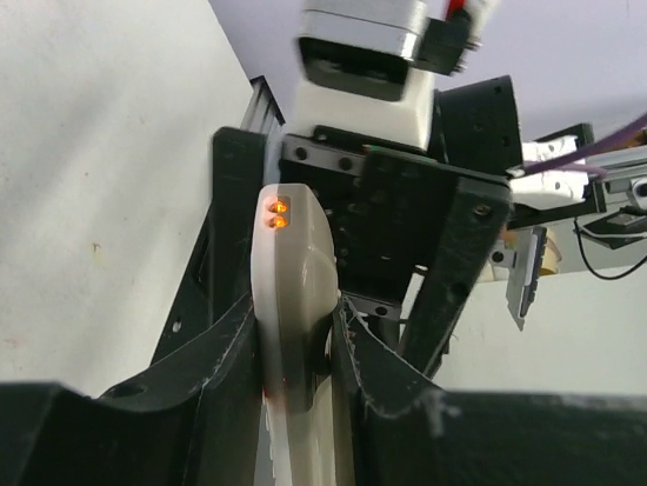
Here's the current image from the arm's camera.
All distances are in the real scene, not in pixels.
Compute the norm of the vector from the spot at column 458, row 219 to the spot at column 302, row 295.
8.9 cm.
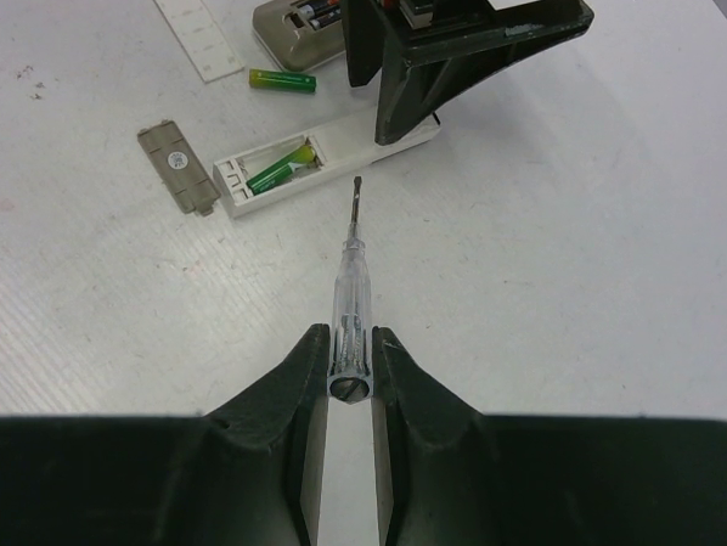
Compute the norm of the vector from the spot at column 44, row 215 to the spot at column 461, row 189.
25.8 cm.
